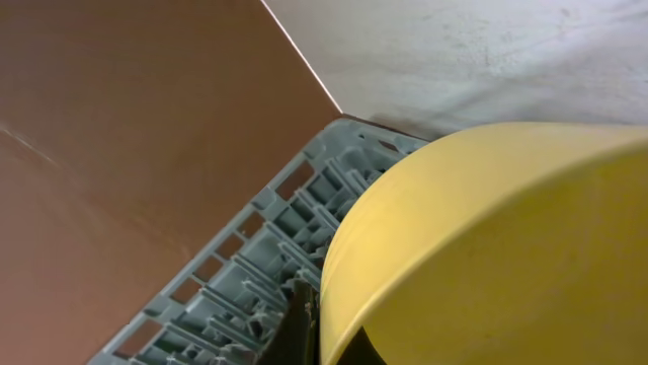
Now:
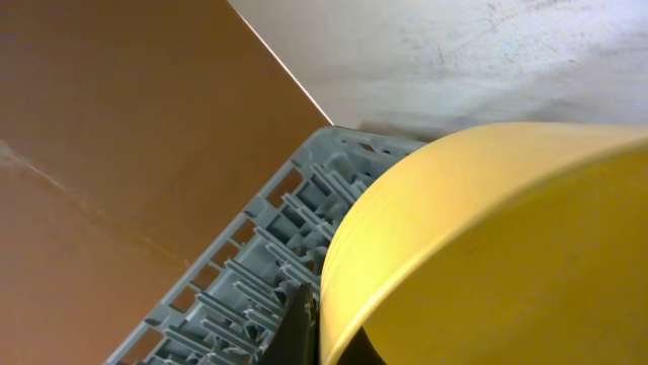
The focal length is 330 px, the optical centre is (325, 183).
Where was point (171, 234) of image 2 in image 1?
[168, 218]
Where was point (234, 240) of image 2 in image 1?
[240, 232]
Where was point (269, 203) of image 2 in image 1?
[279, 195]
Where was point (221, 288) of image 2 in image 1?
[223, 281]
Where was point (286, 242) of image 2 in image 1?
[292, 236]
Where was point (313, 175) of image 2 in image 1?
[325, 169]
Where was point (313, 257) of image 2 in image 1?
[323, 254]
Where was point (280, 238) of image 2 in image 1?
[287, 232]
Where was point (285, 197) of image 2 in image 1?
[297, 191]
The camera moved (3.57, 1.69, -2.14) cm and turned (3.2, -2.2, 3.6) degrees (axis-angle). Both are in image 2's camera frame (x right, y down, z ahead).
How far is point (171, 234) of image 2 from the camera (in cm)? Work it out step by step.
Same point in image 1: (168, 218)
Lens distortion: small
With the camera's turn undone = (168, 218) rotated by (-3.2, 2.2, -3.6) degrees = (185, 245)
Parallax in x = 185 − 171 = 14 px
Pixels from centre = 185 − 325 = -140 px
Depth = (focal length × move right − pixels from centre × move ahead) ÷ parallax = (330 × 3.57 − (-140) × (-2.14)) ÷ 14 = (1178.1 − 299.6) ÷ 14 = 878.5 ÷ 14 = 62.8 cm
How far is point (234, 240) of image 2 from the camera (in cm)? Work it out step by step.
Same point in image 1: (240, 232)
Lens distortion: small
With the camera's turn undone = (240, 232) rotated by (-3.2, 2.2, -3.6) degrees = (256, 255)
Parallax in x = 256 − 234 = 22 px
Pixels from centre = 256 − 325 = -69 px
Depth = (focal length × move right − pixels from centre × move ahead) ÷ parallax = (330 × 3.57 − (-69) × (-2.14)) ÷ 22 = (1178.1 − 147.66) ÷ 22 = 1030.44 ÷ 22 = 46.8 cm
